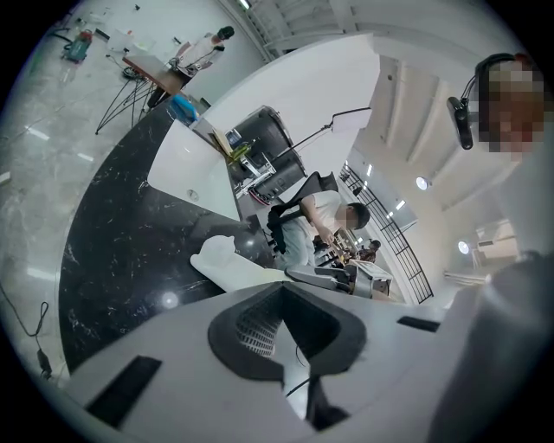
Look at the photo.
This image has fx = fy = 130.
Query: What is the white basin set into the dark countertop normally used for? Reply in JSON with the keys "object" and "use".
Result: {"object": "sink", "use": "washing hands, dishes or other items"}
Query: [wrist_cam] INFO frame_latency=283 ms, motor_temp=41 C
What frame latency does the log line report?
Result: The log line reports a frame latency of 283 ms.
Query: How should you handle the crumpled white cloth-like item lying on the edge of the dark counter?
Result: Pinch a raised fold gently and lift it slowly so that it doesn't snag or drag anything along with it.
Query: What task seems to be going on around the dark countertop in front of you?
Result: It looks like you are being held or positioned near a dark countertop with a white sink, perhaps for a task there, while people work in the background.
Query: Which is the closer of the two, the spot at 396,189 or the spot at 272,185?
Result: The spot at 272,185
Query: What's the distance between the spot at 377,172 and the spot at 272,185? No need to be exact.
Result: 5.9 m
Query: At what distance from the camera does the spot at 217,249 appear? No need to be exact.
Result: 0.2 m
